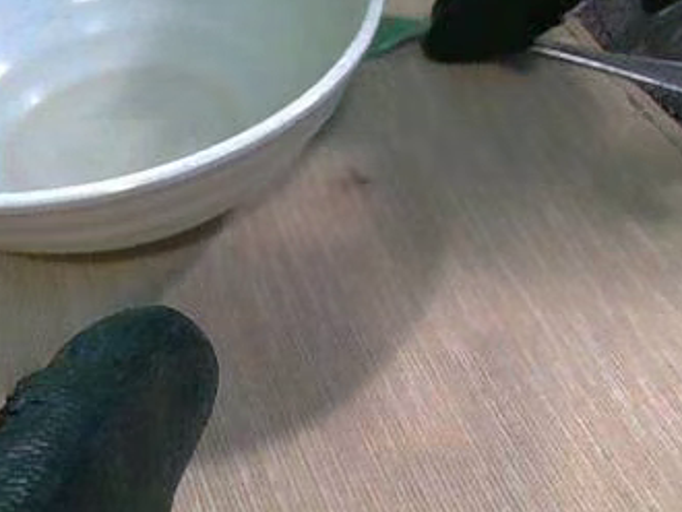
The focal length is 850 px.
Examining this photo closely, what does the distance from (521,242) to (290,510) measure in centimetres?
10.1

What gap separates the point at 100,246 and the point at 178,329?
0.112 metres

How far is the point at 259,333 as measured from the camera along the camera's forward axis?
0.734ft

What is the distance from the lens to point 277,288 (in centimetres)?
23.3

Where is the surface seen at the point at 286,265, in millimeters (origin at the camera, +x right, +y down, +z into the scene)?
(-15, 3, 238)

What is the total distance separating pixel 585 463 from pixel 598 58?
0.150 metres

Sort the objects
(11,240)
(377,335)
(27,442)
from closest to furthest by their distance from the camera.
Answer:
1. (27,442)
2. (11,240)
3. (377,335)

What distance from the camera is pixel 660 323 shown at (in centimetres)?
22.0

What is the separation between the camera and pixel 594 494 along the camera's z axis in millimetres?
191

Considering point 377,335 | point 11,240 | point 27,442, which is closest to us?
point 27,442

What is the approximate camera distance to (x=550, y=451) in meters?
0.198

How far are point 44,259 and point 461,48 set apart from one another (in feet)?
0.487

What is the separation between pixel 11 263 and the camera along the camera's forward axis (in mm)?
242

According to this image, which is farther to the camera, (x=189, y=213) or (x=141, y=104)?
(x=141, y=104)

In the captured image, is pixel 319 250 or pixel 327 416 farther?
pixel 319 250

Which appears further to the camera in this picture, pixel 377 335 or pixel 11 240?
pixel 377 335

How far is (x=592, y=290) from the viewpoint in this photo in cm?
22.8

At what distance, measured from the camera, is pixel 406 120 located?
275 mm

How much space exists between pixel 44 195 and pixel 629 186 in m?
0.169

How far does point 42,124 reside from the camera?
27.1cm

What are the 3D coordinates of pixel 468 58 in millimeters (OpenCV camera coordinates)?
(44, -67, 288)

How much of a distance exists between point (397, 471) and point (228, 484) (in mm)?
39

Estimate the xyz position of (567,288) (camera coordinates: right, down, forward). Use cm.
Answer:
(6.2, 0.9, 22.9)
